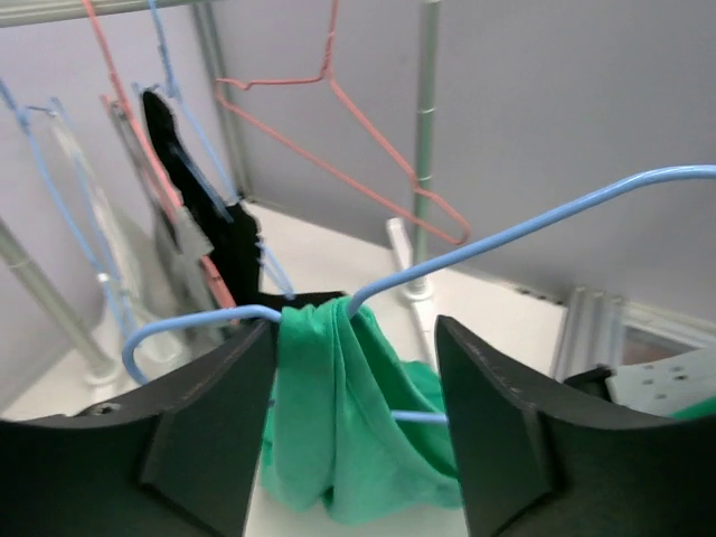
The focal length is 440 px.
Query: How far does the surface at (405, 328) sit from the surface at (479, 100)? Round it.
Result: 37 cm
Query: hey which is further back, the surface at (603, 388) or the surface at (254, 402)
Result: the surface at (603, 388)
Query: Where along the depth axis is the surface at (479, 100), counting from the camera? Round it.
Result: 65 cm
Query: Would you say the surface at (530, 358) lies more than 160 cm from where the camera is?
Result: no
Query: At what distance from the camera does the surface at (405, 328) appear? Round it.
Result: 73 cm
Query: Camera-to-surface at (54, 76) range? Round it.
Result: 58 cm
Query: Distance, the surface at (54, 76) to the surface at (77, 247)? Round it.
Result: 25 cm
